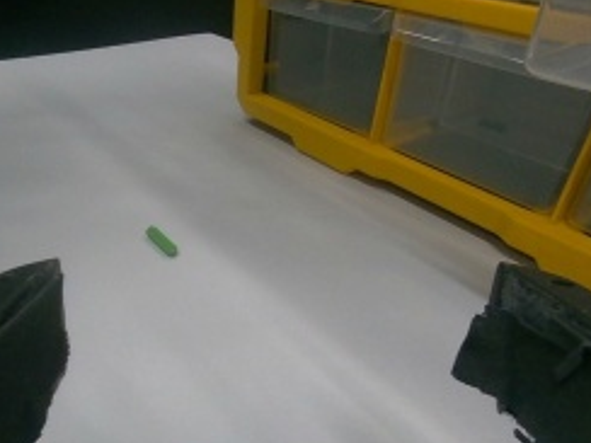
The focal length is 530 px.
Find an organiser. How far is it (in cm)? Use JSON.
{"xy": [490, 122], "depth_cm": 28.4}
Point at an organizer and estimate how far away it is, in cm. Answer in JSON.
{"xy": [589, 175], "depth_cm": 25.0}
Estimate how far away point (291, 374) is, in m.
0.21
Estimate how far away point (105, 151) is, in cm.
39.0
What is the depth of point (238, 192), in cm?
34.0
